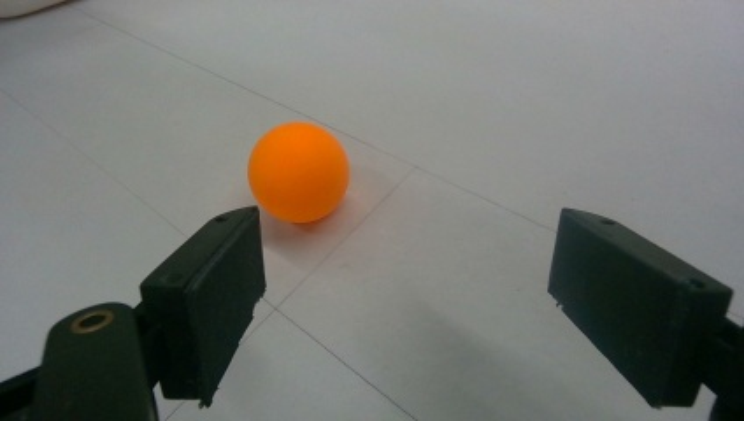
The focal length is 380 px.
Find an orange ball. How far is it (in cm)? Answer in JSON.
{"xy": [299, 162], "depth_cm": 13.7}
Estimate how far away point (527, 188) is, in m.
0.174
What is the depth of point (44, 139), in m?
0.211
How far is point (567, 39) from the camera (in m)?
0.264
